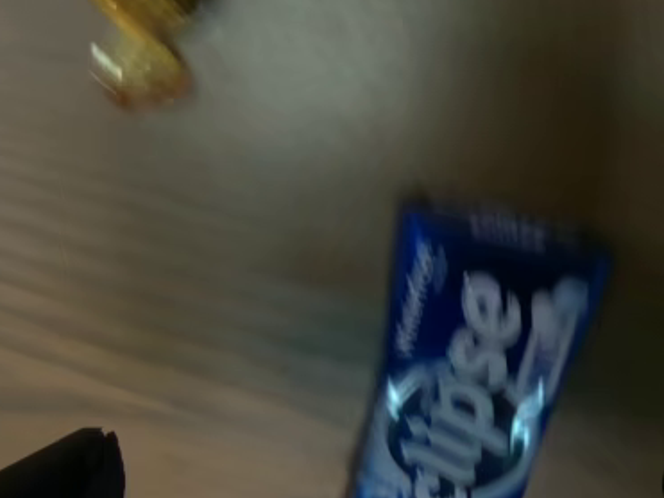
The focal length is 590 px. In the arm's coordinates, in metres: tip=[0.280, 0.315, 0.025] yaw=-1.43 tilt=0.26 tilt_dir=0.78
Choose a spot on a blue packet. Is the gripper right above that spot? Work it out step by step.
Blue packet: at (473, 396)
Spot straight below the gripper: (420, 370)
Offset right in the image ≈ 0.010 m
Offset up in the image ≈ -0.005 m
Image right, in the arm's axes = (cos(yaw), sin(yaw)) = (cos(-1.43), sin(-1.43)) = (0.140, -0.990)
Image up, in the arm's axes = (-sin(yaw), cos(yaw)) = (0.990, 0.140)
Move = offset right × image right + offset up × image up = 0.010 × (0.140, -0.990) + (-0.005) × (0.990, 0.140) = (-0.004, -0.011) m
New position = tip + move = (0.280, 0.315) + (-0.004, -0.011) = (0.276, 0.304) m
Distance to move = √((-0.004)² + (-0.011)²) = 0.012 m
Lined up (within 0.02 m)? 0.012 < 0.02, so yes
